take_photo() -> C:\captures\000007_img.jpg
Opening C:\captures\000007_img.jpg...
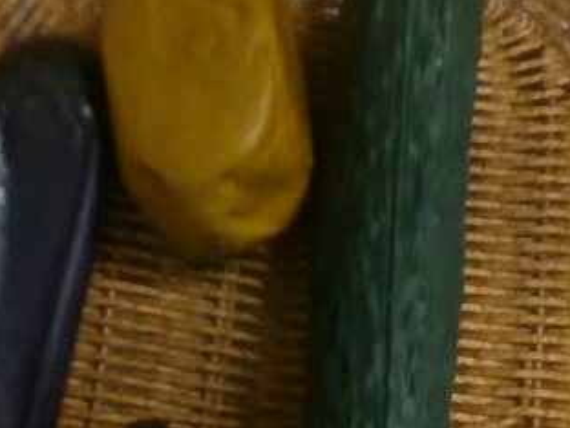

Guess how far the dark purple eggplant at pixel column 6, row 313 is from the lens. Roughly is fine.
approximately 0.28m
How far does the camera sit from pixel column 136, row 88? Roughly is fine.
approximately 0.28m
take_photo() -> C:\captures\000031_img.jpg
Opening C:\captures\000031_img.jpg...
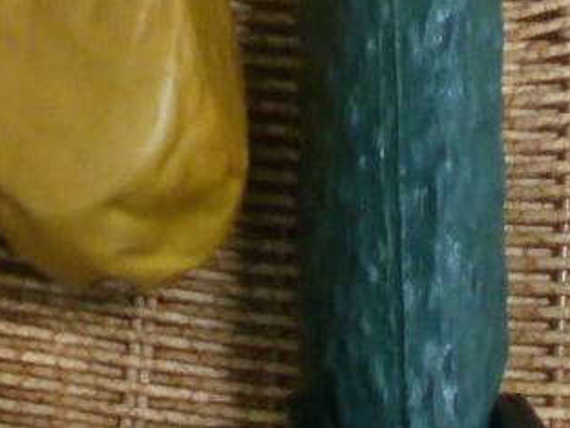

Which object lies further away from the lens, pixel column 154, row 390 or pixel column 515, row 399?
pixel column 154, row 390
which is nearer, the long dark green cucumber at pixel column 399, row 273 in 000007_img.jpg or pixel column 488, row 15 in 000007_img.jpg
the long dark green cucumber at pixel column 399, row 273 in 000007_img.jpg
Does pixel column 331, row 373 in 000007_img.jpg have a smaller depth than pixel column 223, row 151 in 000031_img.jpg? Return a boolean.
false
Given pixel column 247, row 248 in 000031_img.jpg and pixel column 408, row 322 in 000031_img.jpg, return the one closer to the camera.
pixel column 408, row 322 in 000031_img.jpg
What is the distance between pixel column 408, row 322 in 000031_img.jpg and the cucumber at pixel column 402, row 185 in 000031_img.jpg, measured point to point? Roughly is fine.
approximately 0.02m
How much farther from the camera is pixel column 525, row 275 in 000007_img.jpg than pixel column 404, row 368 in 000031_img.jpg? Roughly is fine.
0.16m
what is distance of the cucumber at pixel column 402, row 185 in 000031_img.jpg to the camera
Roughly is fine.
approximately 0.16m
